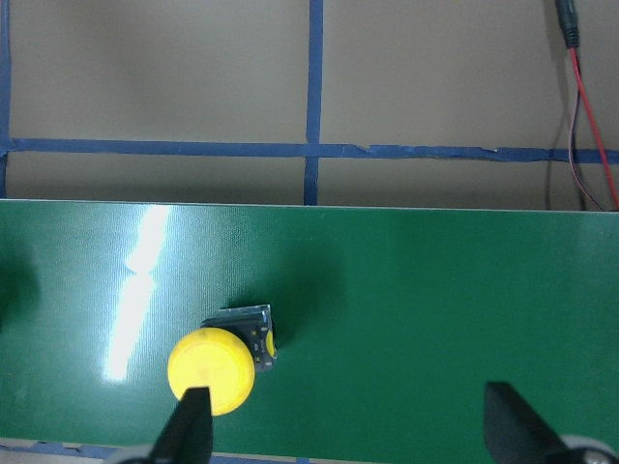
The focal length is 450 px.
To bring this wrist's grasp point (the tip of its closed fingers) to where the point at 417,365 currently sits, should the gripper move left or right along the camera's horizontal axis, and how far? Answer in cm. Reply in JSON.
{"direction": "right", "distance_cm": 4.8}

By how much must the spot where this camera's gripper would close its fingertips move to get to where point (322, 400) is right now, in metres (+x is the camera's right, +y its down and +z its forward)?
(-0.007, 0.040, 0.100)

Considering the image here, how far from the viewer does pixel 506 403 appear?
12.9 centimetres

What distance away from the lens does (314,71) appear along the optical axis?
325 millimetres

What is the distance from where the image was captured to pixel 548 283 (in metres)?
0.250

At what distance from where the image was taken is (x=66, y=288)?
0.273 meters

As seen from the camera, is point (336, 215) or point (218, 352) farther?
point (336, 215)

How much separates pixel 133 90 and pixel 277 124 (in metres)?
0.113

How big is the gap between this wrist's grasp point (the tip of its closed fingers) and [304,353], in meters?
0.104

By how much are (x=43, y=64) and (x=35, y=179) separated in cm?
8.9

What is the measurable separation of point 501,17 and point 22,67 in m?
0.360

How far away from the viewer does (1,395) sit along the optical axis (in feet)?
0.907

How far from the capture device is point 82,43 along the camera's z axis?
0.340 meters

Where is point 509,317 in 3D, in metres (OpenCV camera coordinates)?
(0.109, 0.050, 0.252)

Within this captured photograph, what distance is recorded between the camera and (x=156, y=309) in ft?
0.881

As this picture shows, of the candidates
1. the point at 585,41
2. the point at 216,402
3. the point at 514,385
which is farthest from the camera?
the point at 585,41

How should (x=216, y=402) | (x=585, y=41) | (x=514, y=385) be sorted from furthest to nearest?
(x=585, y=41) > (x=514, y=385) > (x=216, y=402)

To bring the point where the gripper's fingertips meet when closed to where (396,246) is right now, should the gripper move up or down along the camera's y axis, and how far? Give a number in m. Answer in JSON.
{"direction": "up", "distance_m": 0.050}

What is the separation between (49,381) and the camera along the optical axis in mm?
274

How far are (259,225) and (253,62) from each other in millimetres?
139

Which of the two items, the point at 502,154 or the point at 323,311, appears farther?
the point at 502,154

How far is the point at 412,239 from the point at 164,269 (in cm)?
14.7

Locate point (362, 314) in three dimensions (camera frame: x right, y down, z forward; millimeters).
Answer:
(27, 50, 259)

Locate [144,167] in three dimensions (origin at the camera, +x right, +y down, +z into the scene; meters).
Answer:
(-0.129, -0.047, 0.339)

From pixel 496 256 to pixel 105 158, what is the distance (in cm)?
28.6

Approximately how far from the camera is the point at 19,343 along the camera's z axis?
0.276 m

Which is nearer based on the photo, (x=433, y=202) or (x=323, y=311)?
(x=323, y=311)
